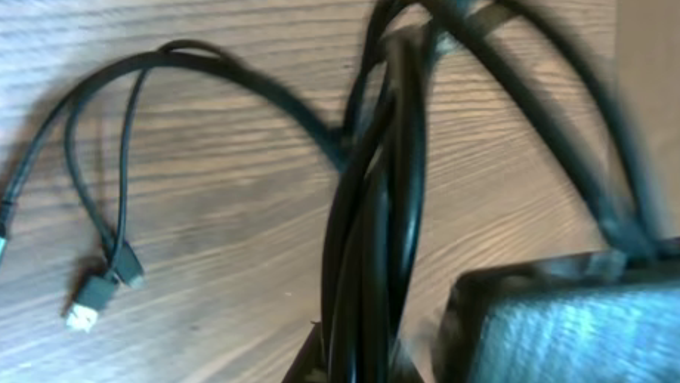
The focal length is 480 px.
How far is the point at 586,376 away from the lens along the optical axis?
0.048m

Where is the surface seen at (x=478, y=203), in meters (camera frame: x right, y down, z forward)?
(0.145, 0.012, 0.497)

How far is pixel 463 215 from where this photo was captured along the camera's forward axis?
483mm

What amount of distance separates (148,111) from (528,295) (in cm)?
25.5

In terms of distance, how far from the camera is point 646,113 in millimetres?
682

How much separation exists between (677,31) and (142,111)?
70.1 centimetres

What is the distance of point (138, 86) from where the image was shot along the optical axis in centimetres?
25.9

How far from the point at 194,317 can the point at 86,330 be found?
0.060m

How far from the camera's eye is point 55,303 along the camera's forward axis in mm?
249

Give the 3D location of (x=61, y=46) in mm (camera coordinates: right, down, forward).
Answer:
(-133, -70, 233)

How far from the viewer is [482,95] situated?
476 mm

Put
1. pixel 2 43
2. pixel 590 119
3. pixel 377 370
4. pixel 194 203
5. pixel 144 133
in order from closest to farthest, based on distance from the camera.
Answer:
1. pixel 377 370
2. pixel 2 43
3. pixel 144 133
4. pixel 194 203
5. pixel 590 119

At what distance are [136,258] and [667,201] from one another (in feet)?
2.416

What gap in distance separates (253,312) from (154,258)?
82mm

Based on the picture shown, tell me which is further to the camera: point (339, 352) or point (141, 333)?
point (141, 333)

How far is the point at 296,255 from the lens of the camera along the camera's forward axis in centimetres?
34.7

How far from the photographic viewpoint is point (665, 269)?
0.050 meters

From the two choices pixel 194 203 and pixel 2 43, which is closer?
pixel 2 43

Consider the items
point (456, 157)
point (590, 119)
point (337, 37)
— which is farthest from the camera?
point (590, 119)

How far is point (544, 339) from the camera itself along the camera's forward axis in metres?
0.048

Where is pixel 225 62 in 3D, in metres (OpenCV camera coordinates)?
(-0.068, -0.077, 0.290)

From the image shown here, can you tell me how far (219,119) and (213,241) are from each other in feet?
0.248

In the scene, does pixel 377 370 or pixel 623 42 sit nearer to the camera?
pixel 377 370
